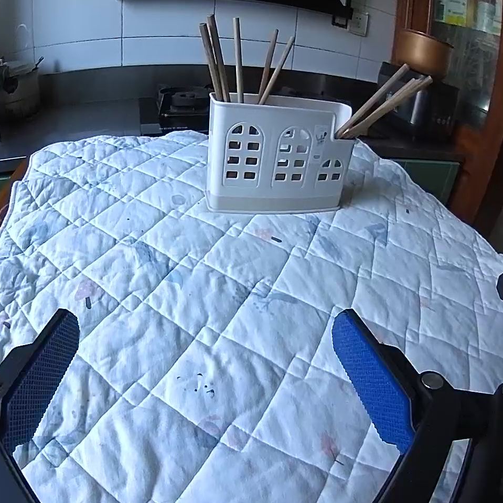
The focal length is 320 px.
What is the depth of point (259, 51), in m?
1.105
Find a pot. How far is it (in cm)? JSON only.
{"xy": [421, 51], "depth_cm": 80.3}
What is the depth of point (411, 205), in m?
0.470
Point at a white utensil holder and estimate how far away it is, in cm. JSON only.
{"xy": [276, 158], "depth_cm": 38.2}
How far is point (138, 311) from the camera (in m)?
0.276
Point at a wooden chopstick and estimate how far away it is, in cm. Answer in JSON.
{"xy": [276, 75], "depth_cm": 37.3}
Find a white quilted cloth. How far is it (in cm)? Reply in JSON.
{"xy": [206, 420], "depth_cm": 19.3}
